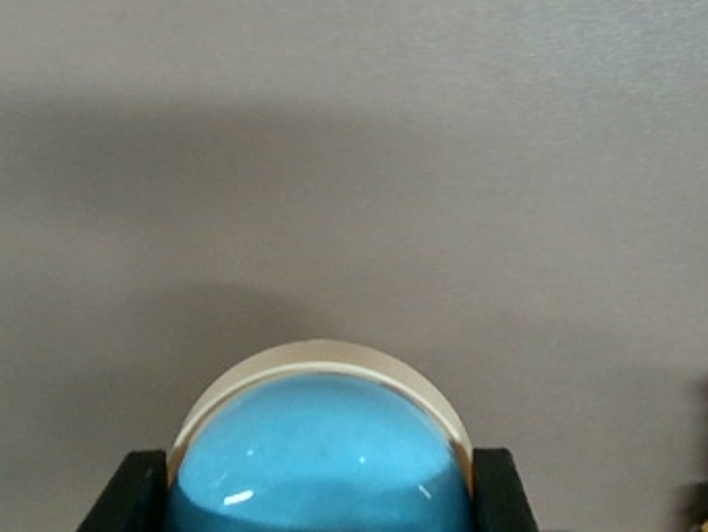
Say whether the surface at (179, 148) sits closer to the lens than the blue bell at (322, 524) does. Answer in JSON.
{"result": false}
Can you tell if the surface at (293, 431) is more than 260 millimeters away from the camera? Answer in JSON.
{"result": false}
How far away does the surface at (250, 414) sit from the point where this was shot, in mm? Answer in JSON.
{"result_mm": 139}
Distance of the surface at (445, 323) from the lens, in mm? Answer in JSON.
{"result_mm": 234}
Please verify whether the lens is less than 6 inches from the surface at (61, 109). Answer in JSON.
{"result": false}
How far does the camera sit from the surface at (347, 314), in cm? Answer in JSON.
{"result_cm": 23.5}
